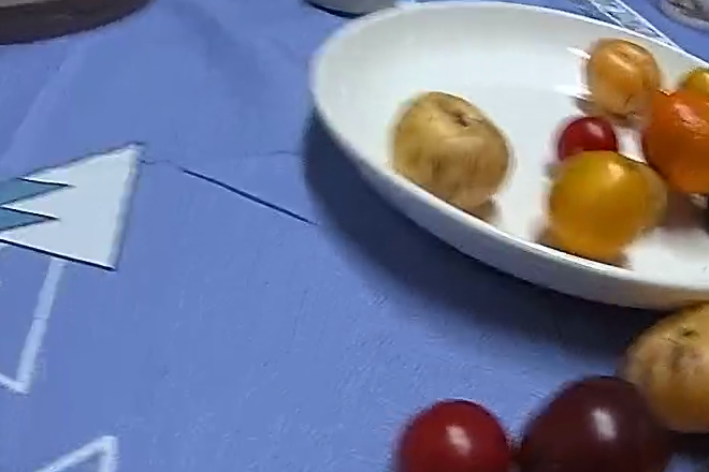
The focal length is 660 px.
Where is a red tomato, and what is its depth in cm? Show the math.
Position in the image: (452, 453)
Endpoints: (396, 448), (510, 467)
Size in pixels = √((510 - 396)² + (467 - 448)²) = 116 px
Real size ≈ 2.9 cm
Depth = focal length · real size / size in pixels = 660 · 2.9 / 116 = 16.5 cm
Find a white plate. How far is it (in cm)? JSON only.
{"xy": [511, 60], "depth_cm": 35.9}
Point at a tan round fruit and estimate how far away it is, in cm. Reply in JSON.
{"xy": [696, 366], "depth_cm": 17.0}
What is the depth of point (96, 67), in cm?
36.4
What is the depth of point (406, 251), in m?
0.246
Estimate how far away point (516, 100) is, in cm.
33.5
